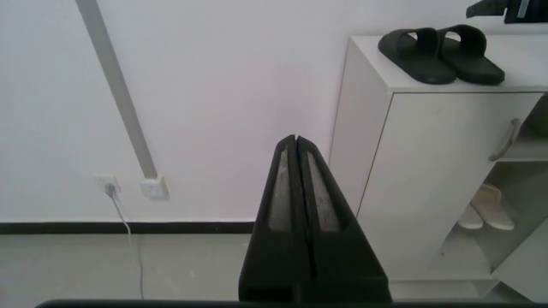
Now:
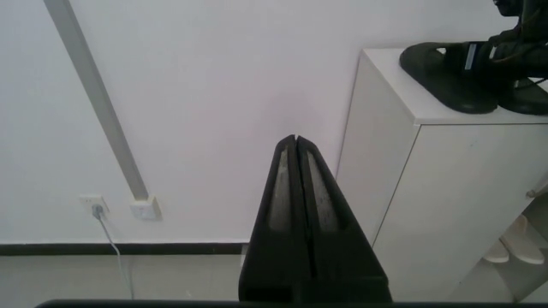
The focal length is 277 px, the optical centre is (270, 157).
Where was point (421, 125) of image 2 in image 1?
[393, 93]
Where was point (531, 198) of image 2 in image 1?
[493, 162]
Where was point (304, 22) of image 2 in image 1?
[298, 14]
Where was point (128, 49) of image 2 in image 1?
[143, 37]
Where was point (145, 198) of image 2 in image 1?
[155, 176]
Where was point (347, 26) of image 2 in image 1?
[336, 17]
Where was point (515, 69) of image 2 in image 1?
[469, 48]
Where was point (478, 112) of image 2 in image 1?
[440, 83]
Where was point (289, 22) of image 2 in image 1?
[285, 14]
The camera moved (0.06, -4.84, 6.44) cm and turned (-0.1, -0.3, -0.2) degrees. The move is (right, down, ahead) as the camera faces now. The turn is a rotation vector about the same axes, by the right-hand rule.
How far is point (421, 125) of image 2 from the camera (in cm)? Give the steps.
Same point in image 1: (393, 93)
Lens distortion: small
With the camera's turn undone = (393, 93) rotated by (0.1, 0.3, 0.2) degrees = (395, 93)
Disparity in y = 93 - 125 = -32 px
Pixels from centre = 93 - 157 = -64 px
Depth = (focal length × move down - pixels from centre × move ahead) / disparity = (277 × (-4.84) - (-64) × 6.44) / (-32) = (-1340.68 - (-412.16)) / (-32) = -928.52 / (-32) = 29.0 cm
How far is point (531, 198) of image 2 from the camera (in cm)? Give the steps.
Same point in image 1: (493, 162)
Lens distortion: too large to triangulate
Depth ≈ 38.1 cm
